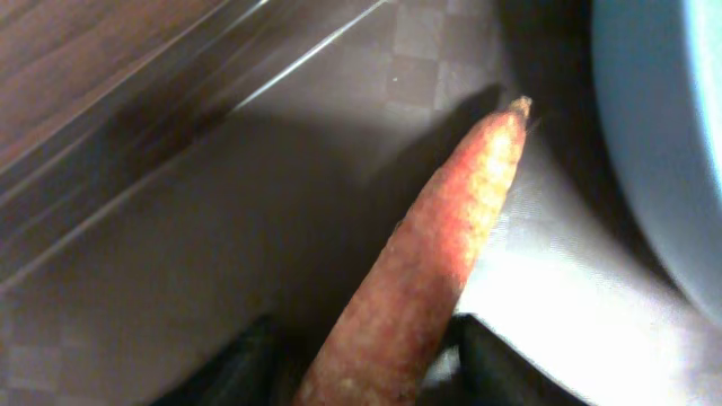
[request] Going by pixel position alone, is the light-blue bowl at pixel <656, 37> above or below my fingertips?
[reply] above
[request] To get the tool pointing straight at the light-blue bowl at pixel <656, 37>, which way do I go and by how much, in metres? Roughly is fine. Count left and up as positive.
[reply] (-0.05, 0.07)
